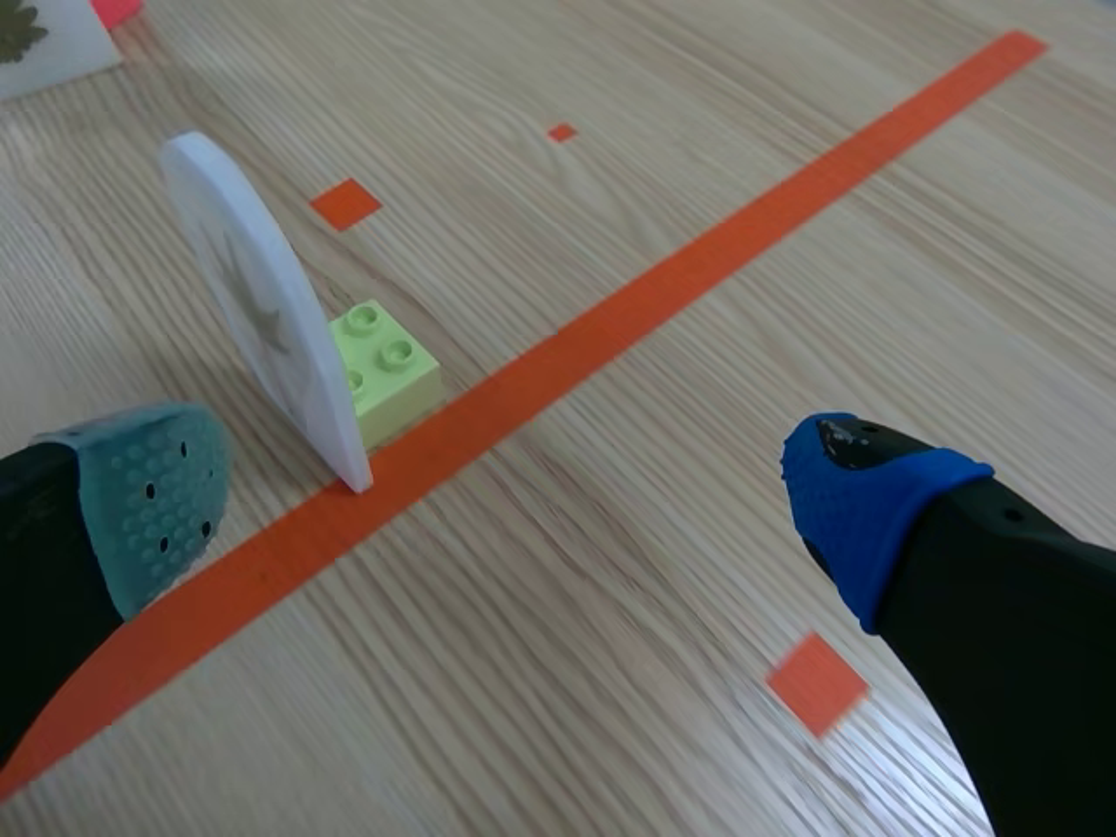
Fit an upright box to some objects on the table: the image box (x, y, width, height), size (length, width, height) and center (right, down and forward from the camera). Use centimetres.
white card: [160, 133, 211, 359]; [5.5, 1.6, 8.5]; [-6.6, -1.9, 16.3] cm

